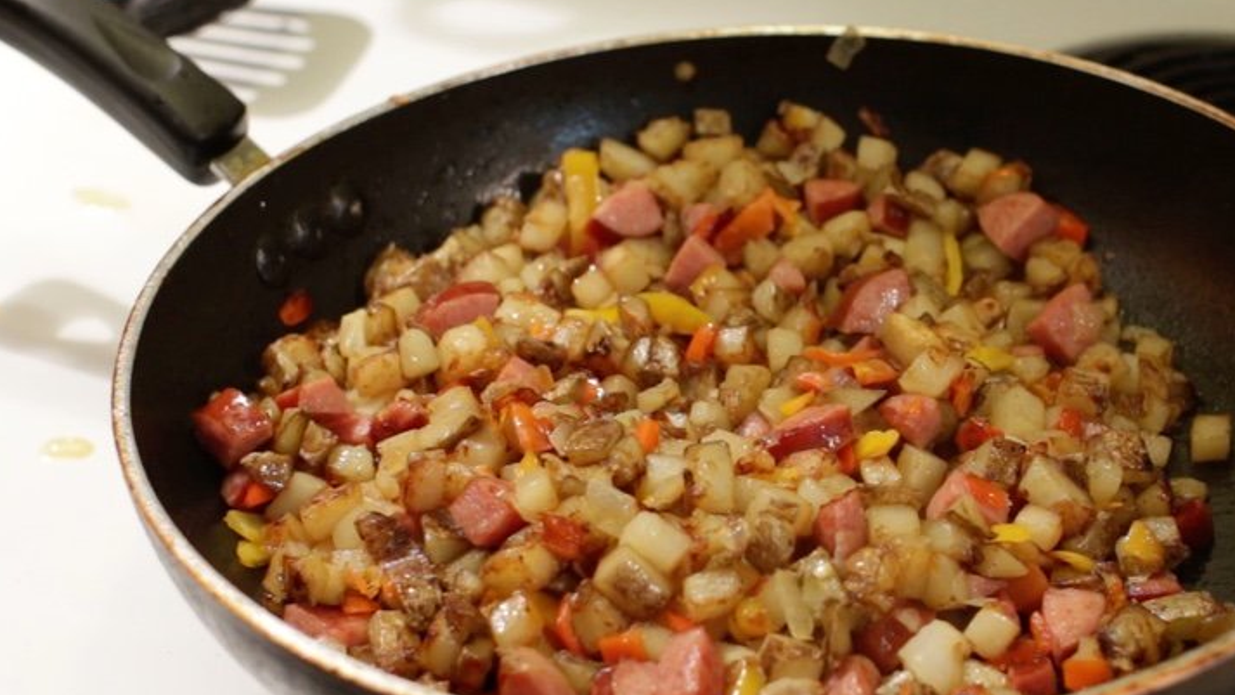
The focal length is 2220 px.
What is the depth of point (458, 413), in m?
0.540
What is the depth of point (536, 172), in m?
0.620
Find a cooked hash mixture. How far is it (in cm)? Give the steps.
Position in the image: (731, 444)
Opposite edges: (206, 444), (1222, 444)
Apparent size = 1222 - 206 = 1016 px
Real size ~ 24.5 cm
Distance from the camera = focal length * real size / apparent size = 2220 * 24.5 / 1016 = 53.5 cm
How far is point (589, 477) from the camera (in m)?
0.519
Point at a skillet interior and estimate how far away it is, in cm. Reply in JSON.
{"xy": [1088, 149], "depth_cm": 60.8}
